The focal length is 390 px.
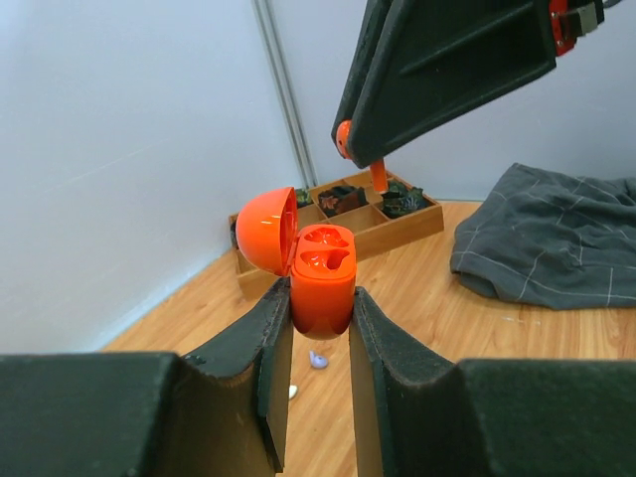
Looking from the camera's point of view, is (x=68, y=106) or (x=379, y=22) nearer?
(x=379, y=22)

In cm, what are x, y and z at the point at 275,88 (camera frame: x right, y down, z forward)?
(-11.3, -35.6, 90.0)

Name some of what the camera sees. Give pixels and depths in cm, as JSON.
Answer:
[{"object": "held earbud", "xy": [379, 177], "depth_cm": 16.4}]

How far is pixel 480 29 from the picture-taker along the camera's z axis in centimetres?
13.5

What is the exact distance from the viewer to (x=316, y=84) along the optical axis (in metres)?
0.869

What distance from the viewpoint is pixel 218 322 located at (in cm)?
58.3

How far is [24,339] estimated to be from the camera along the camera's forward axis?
53.7 centimetres

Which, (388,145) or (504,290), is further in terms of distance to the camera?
(504,290)

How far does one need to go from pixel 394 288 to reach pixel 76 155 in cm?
50.6

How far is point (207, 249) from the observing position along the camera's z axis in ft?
2.584

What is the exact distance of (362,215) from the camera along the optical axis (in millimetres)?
695

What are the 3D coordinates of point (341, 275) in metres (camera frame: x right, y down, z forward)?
(0.005, 0.010, 0.114)

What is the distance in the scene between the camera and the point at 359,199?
0.698 metres

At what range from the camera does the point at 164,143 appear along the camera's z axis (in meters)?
0.684

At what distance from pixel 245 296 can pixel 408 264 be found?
25.7 centimetres

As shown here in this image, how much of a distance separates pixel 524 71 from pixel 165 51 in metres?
0.685

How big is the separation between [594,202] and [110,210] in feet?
2.300

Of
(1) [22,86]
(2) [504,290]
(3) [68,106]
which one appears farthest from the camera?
(3) [68,106]
